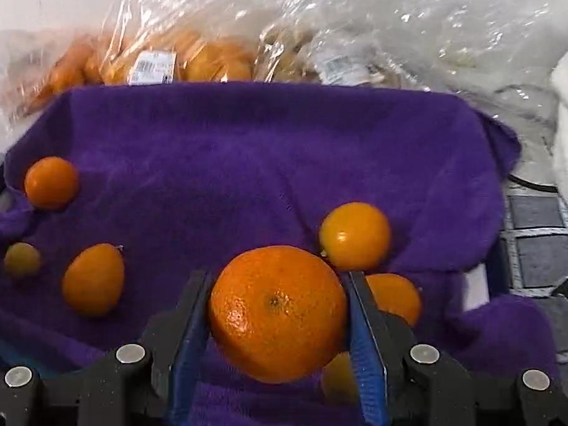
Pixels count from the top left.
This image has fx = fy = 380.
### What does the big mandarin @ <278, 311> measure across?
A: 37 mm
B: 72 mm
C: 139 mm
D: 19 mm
A

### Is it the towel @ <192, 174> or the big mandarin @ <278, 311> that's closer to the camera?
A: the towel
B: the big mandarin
B

